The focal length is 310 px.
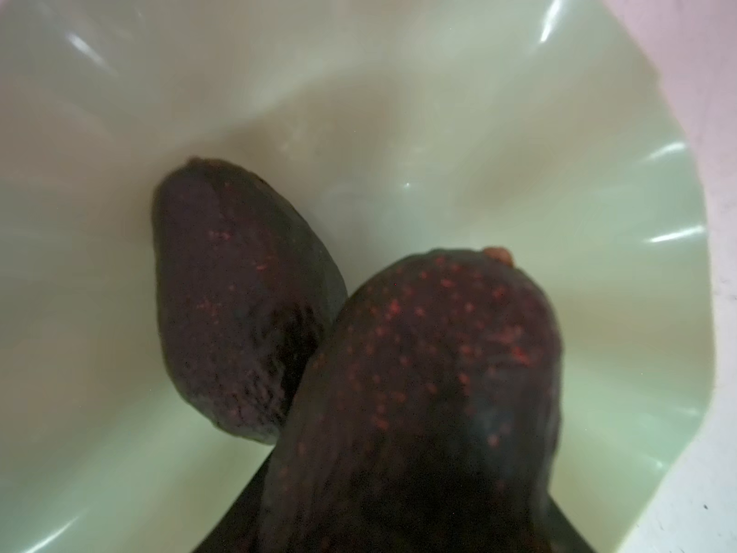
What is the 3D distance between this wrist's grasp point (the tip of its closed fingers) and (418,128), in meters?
0.10

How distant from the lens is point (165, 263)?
94mm

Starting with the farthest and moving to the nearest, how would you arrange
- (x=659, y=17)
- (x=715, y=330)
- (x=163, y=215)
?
(x=715, y=330) > (x=659, y=17) > (x=163, y=215)

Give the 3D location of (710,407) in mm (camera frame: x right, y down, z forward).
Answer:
(195, 70, 167)

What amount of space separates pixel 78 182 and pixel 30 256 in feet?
0.07

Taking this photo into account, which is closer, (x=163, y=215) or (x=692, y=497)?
(x=163, y=215)

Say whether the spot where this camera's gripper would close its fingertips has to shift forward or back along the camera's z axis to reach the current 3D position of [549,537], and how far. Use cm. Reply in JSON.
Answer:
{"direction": "back", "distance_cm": 3.8}

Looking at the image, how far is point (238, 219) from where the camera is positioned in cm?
9.0

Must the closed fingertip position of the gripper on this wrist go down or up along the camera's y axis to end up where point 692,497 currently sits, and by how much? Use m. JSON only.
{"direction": "down", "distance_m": 0.072}

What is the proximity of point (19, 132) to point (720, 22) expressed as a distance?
0.27m

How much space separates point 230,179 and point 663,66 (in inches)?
7.93

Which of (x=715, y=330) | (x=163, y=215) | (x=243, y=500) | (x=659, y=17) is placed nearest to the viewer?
(x=243, y=500)

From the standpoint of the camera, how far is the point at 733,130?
146 mm

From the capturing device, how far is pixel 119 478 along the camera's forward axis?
0.10 metres

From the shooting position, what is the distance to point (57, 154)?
0.265 ft

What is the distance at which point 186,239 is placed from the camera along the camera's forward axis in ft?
0.30

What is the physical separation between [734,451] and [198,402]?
0.921 ft

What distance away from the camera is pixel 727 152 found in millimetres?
147

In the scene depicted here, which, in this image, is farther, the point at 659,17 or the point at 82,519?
the point at 659,17

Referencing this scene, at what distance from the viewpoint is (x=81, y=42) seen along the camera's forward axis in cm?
7.8

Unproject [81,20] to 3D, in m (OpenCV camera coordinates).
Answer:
(-0.068, -0.057, 0.077)

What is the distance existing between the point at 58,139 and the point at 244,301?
0.188ft

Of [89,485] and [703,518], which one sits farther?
[703,518]

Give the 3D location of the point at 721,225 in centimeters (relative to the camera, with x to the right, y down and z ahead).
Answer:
(18.5, -2.5, 15.2)

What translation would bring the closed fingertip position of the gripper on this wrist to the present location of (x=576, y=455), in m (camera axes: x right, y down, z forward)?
(0.077, 0.016, 0.023)

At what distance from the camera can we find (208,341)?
88 millimetres
